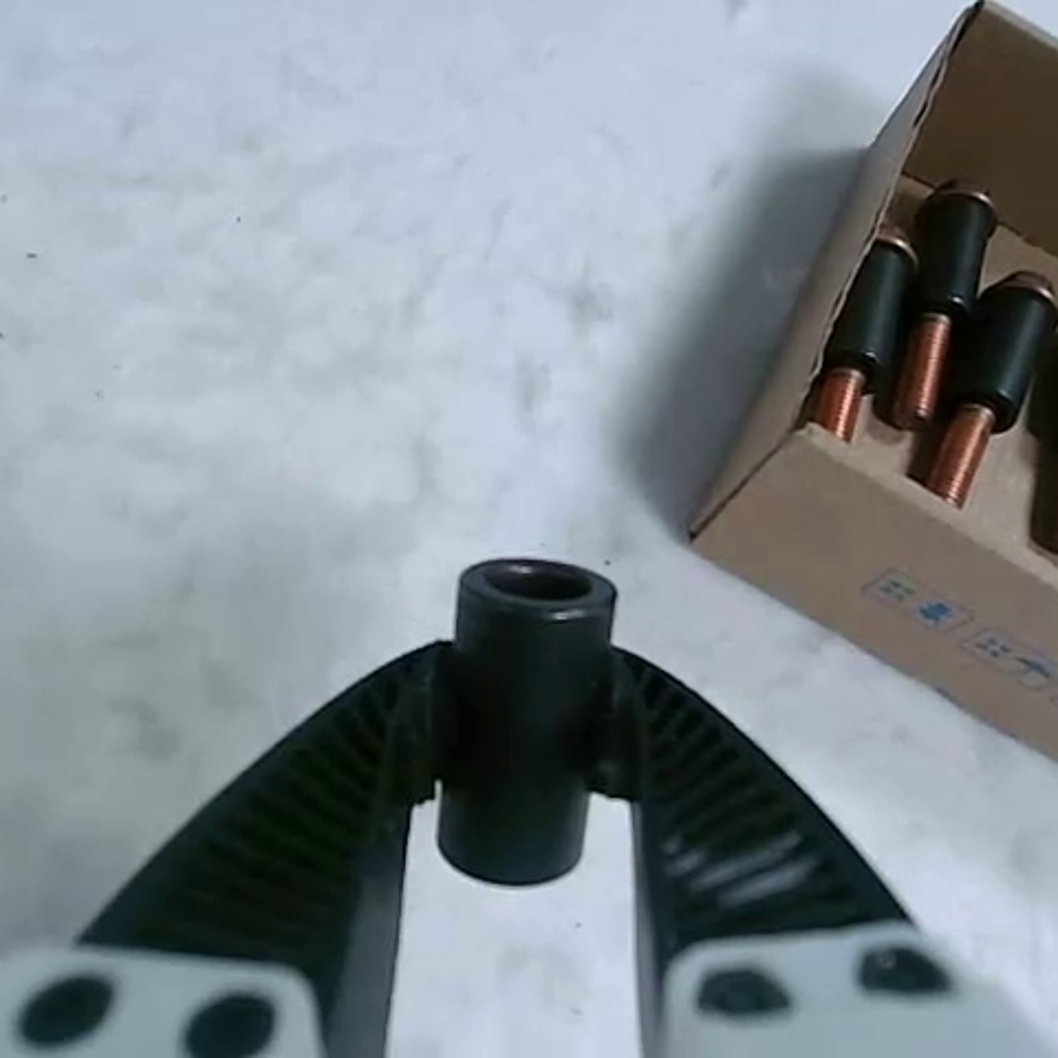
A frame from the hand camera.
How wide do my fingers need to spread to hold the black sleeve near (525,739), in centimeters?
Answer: Approximately 2.4 centimeters
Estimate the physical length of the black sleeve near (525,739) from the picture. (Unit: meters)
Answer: Approximately 0.041 meters
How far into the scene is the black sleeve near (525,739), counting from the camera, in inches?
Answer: Approximately 4.7 inches
